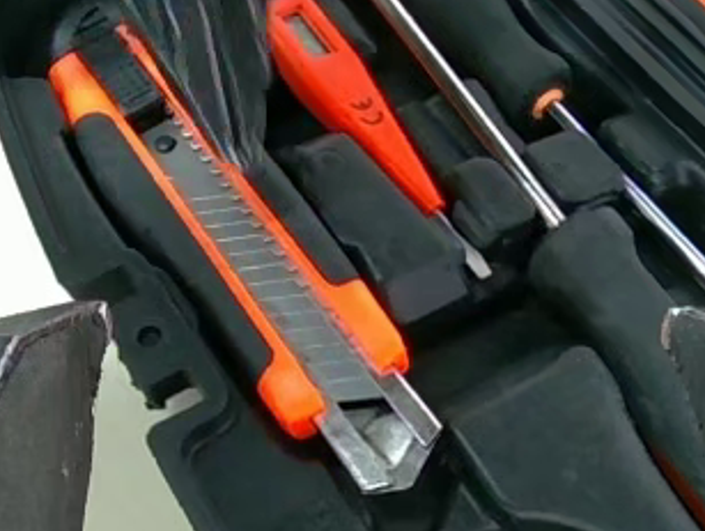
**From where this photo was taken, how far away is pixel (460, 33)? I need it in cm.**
23.3 cm or so.

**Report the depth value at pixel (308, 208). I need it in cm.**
I'd say 19.5 cm.

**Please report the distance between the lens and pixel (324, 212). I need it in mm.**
Somewhere near 198 mm.

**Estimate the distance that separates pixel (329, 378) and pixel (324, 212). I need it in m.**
Just about 0.042 m.

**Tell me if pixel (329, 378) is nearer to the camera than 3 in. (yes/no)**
No.

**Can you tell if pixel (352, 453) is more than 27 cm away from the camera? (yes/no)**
No.

